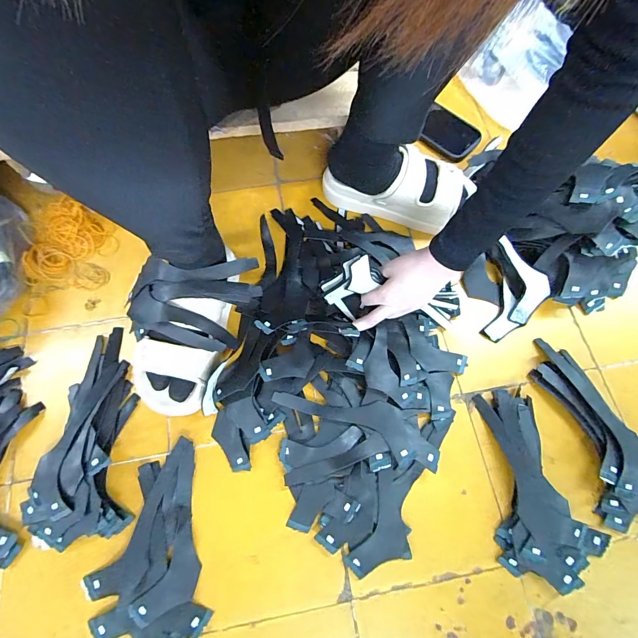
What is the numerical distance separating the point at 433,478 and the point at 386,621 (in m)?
0.163

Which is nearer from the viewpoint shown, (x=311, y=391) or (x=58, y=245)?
(x=311, y=391)

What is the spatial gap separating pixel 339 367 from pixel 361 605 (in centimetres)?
27.4

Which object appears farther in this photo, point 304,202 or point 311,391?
point 304,202

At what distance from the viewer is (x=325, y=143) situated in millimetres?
608

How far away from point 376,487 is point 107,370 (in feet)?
1.278

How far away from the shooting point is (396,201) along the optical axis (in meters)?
0.522

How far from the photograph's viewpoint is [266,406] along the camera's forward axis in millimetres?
464

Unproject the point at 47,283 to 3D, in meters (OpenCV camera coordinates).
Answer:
(-0.407, -0.053, 0.520)

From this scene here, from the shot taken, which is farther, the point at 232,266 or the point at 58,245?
the point at 58,245

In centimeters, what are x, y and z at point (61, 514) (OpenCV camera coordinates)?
(-30.2, 22.9, 40.7)

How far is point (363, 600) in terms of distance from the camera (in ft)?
1.305

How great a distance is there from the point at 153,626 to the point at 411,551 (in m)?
0.299

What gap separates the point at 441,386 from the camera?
474 mm

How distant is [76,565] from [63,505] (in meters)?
0.074

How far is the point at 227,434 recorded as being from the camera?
17.88 inches

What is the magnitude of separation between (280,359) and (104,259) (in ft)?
1.070

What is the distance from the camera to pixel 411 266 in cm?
44.7

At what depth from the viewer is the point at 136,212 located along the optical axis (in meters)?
0.286

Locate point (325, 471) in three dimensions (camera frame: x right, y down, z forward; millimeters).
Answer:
(8, 191, 433)

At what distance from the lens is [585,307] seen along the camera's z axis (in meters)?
0.513
